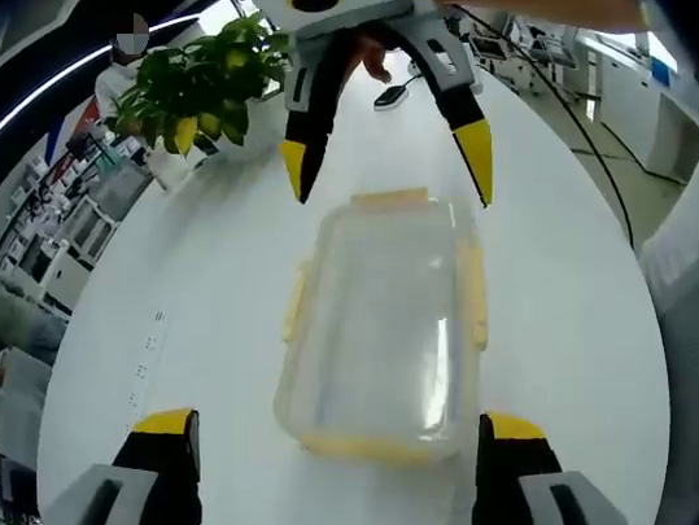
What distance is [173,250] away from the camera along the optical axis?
0.41m

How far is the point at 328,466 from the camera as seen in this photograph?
0.529 feet

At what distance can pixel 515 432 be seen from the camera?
7.3 cm

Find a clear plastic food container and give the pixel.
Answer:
(384, 324)

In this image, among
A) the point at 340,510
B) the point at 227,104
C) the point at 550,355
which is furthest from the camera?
the point at 227,104

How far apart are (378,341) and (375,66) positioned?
0.23m

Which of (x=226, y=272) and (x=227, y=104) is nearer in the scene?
(x=226, y=272)

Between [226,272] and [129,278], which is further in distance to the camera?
[129,278]

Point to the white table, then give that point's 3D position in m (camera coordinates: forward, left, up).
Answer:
(566,344), at (0.160, -0.173, -0.059)

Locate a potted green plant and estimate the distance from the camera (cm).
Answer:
(196, 84), 32.8 cm

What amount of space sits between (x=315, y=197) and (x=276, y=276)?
0.13 metres

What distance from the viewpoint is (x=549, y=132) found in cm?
32.0

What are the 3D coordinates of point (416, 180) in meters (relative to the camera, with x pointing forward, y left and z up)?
(0.321, -0.083, 0.101)

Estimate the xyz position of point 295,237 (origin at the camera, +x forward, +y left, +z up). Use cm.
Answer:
(32.2, 6.4, 3.0)

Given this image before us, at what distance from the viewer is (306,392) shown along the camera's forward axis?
0.668 ft

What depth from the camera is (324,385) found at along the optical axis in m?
0.20

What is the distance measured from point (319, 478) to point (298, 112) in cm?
26.5

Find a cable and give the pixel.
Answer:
(407, 82)

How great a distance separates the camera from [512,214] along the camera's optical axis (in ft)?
0.82

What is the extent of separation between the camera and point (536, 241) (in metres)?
0.22

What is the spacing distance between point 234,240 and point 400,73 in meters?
0.67
